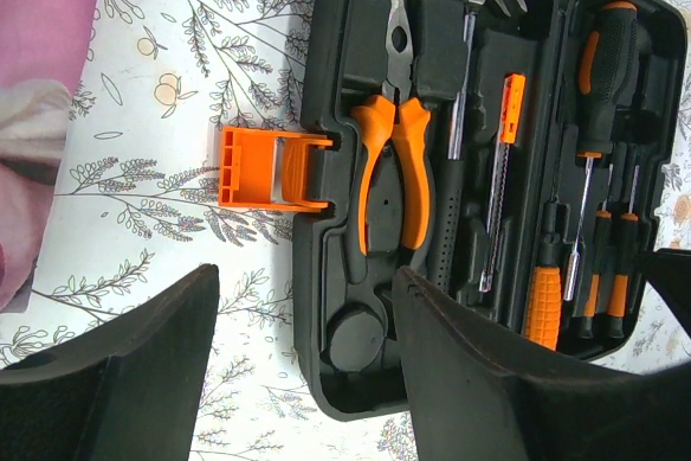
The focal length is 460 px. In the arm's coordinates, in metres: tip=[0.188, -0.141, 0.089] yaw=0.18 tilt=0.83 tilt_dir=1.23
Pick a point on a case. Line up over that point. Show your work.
Case: at (344, 340)
Going straight down, the gripper lands at: (223, 231)
Offset right in the image ≈ 0.057 m
Offset up in the image ≈ -0.060 m
Image right, in the arm's axes = (cos(yaw), sin(yaw)) = (cos(0.18), sin(0.18)) = (0.984, 0.179)
Image up, in the arm's axes = (-sin(yaw), cos(yaw)) = (-0.179, 0.984)
Move = offset right × image right + offset up × image up = 0.057 × (0.984, 0.179) + (-0.060) × (-0.179, 0.984) = (0.067, -0.049) m
New position = tip + move = (0.188, -0.141) + (0.067, -0.049) = (0.255, -0.190) m
Distance to move = √(0.067² + (-0.049)²) = 0.083 m
Already lined up (within 0.02 m)? 0.083 ≥ 0.02, so no
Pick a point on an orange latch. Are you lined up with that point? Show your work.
Orange latch: at (247, 153)
Going straight down, the gripper lands at: (223, 231)
Offset right in the image ≈ 0.010 m
Offset up in the image ≈ 0.038 m
Image right, in the arm's axes = (cos(yaw), sin(yaw)) = (cos(0.18), sin(0.18)) = (0.984, 0.179)
Image up, in the arm's axes = (-sin(yaw), cos(yaw)) = (-0.179, 0.984)
Move = offset right × image right + offset up × image up = 0.010 × (0.984, 0.179) + 0.038 × (-0.179, 0.984) = (0.003, 0.039) m
New position = tip + move = (0.188, -0.141) + (0.003, 0.039) = (0.191, -0.102) m
Distance to move = √(0.003² + 0.039²) = 0.039 m
Lined up (within 0.02 m)? 0.039 ≥ 0.02, so no
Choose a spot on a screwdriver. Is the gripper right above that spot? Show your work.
Screwdriver: at (628, 219)
Going straight down, the gripper lands at: (223, 231)
Offset right in the image ≈ 0.301 m
Offset up in the image ≈ -0.013 m, ignoring height (the point only appears above the landing spot because of the viewpoint)
Image right, in the arm's axes = (cos(yaw), sin(yaw)) = (cos(0.18), sin(0.18)) = (0.984, 0.179)
Image up, in the arm's axes = (-sin(yaw), cos(yaw)) = (-0.179, 0.984)
Move = offset right × image right + offset up × image up = 0.301 × (0.984, 0.179) + (-0.013) × (-0.179, 0.984) = (0.299, 0.041) m
New position = tip + move = (0.188, -0.141) + (0.299, 0.041) = (0.487, -0.100) m
Distance to move = √(0.299² + 0.041²) = 0.302 m
Lined up (within 0.02 m)? 0.302 ≥ 0.02, so no
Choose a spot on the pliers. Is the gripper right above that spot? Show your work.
Pliers: at (385, 121)
Going straight down, the gripper lands at: (223, 231)
Offset right in the image ≈ 0.072 m
Offset up in the image ≈ 0.053 m
Image right, in the arm's axes = (cos(yaw), sin(yaw)) = (cos(0.18), sin(0.18)) = (0.984, 0.179)
Image up, in the arm's axes = (-sin(yaw), cos(yaw)) = (-0.179, 0.984)
Move = offset right × image right + offset up × image up = 0.072 × (0.984, 0.179) + 0.053 × (-0.179, 0.984) = (0.061, 0.065) m
New position = tip + move = (0.188, -0.141) + (0.061, 0.065) = (0.249, -0.076) m
Distance to move = √(0.061² + 0.065²) = 0.089 m
Lined up (within 0.02 m)? 0.089 ≥ 0.02, so no
